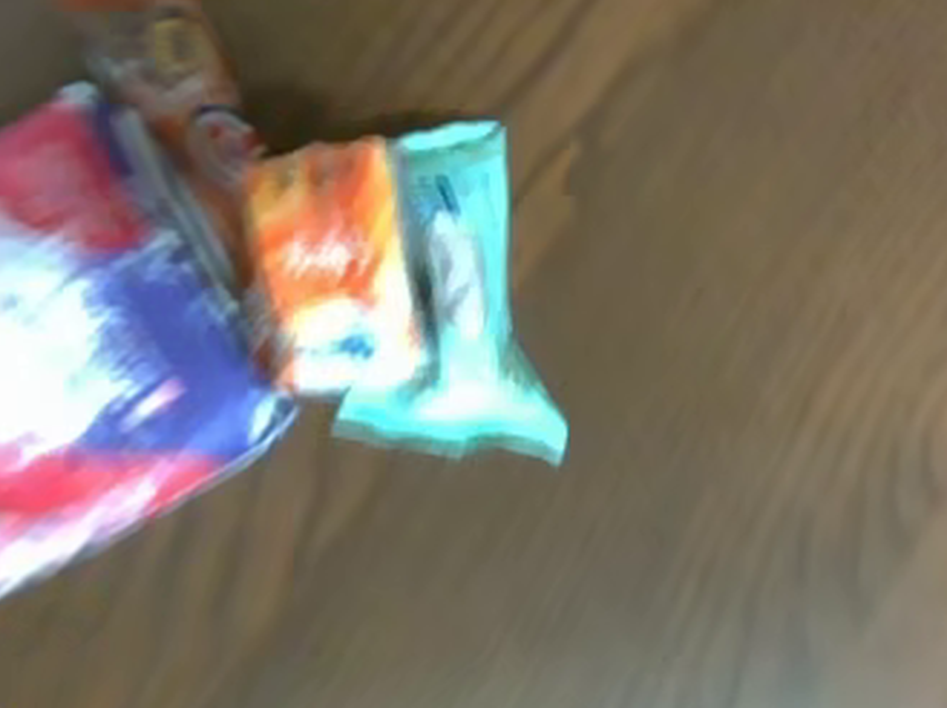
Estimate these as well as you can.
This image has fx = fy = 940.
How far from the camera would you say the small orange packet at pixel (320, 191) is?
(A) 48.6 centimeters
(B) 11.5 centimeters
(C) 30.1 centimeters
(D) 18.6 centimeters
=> C
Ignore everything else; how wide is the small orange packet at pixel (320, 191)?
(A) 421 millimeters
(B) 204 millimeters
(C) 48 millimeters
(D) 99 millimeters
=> C
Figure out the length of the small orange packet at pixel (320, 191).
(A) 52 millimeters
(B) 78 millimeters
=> B
